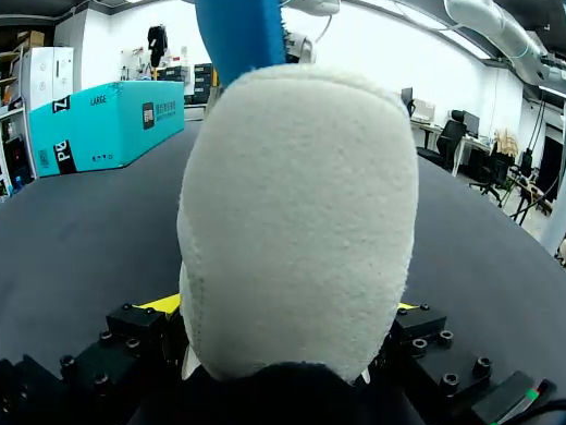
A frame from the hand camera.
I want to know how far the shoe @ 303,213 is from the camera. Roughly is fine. about 46 mm
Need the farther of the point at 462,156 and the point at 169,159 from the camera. the point at 462,156
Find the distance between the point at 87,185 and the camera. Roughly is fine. about 264 mm
